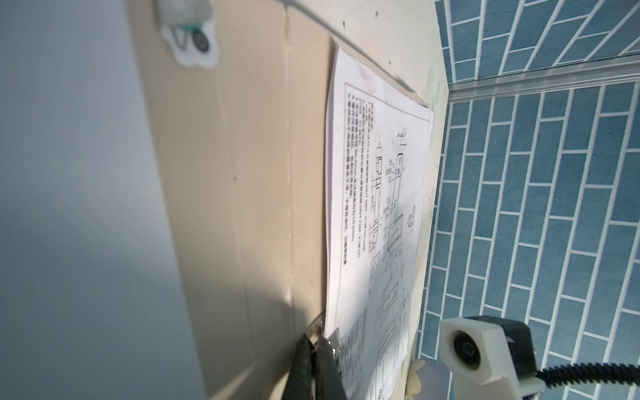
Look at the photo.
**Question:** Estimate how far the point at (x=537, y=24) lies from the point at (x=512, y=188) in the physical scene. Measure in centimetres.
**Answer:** 30.6 centimetres

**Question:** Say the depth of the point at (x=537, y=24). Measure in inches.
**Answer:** 13.2 inches

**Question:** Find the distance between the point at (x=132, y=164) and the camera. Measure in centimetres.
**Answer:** 4.4 centimetres

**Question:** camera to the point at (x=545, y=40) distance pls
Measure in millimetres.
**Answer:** 368 millimetres

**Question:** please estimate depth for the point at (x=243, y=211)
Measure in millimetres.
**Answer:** 64 millimetres

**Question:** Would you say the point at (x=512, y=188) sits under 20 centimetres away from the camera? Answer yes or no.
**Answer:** No

